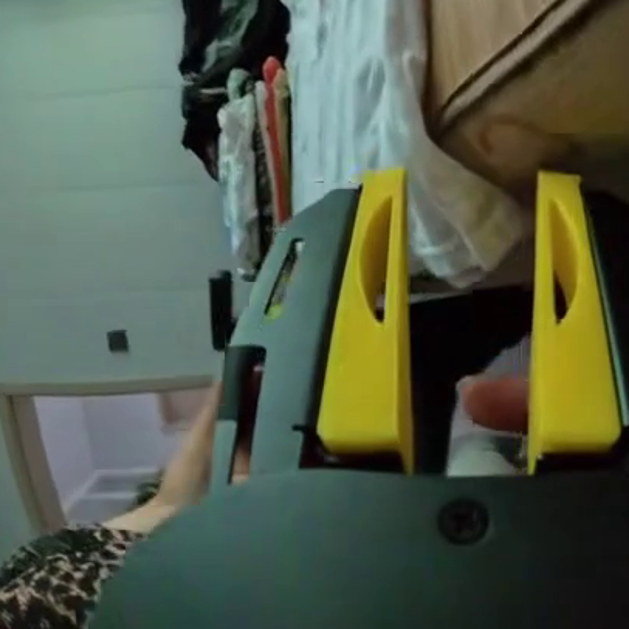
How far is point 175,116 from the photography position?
2.517 m

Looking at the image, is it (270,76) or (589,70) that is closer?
(589,70)

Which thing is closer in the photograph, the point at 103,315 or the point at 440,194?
the point at 440,194

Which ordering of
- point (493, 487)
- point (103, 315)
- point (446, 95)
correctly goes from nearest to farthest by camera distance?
point (493, 487) < point (446, 95) < point (103, 315)

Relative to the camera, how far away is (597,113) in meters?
0.098

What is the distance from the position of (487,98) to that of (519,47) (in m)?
0.027

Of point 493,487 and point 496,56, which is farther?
point 496,56

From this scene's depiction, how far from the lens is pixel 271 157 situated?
3.006 feet

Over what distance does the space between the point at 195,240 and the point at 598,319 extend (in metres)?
2.676

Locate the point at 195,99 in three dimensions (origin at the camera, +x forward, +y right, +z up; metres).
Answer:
(1.418, -0.459, 0.705)

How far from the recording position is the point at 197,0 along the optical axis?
123.3 cm

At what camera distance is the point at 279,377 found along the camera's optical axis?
0.263ft

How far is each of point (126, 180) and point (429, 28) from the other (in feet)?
8.858

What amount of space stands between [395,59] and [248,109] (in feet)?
2.578

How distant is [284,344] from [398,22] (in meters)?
0.161

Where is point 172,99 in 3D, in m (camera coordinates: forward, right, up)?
(2.504, -0.964, 1.237)

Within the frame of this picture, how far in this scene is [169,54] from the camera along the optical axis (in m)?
2.474

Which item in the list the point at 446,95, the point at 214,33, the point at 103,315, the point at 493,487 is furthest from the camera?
the point at 103,315

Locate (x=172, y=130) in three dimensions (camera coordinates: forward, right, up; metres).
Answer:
(2.519, -0.928, 1.039)

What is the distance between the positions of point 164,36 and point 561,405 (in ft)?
10.329

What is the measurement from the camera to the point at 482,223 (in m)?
0.164

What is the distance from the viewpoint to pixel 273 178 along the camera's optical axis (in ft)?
3.039

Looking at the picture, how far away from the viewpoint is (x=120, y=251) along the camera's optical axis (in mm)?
2529
